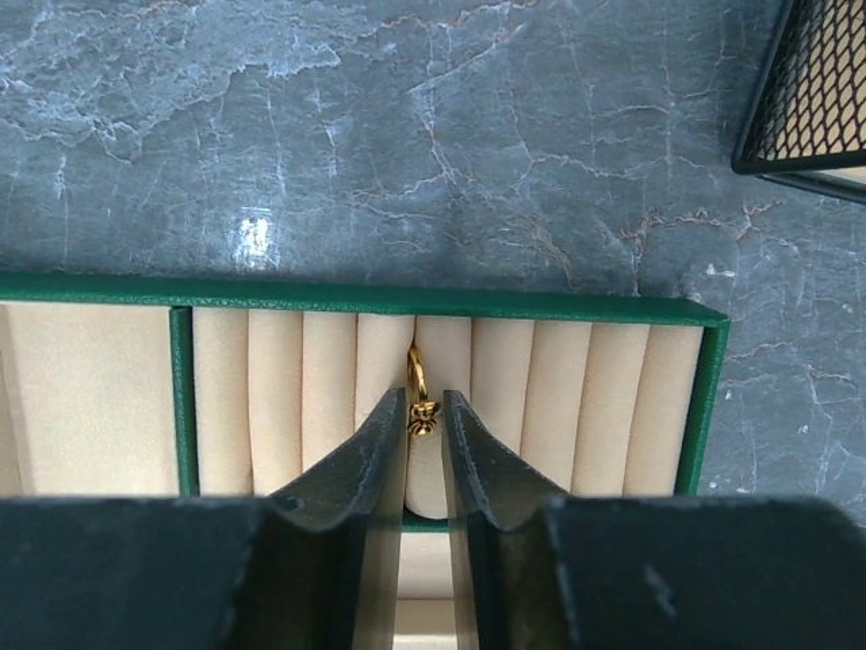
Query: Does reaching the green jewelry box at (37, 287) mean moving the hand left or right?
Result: Left
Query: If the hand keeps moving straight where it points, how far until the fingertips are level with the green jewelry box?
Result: Roughly 1.9 centimeters
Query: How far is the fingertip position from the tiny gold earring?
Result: Roughly 0.3 centimeters
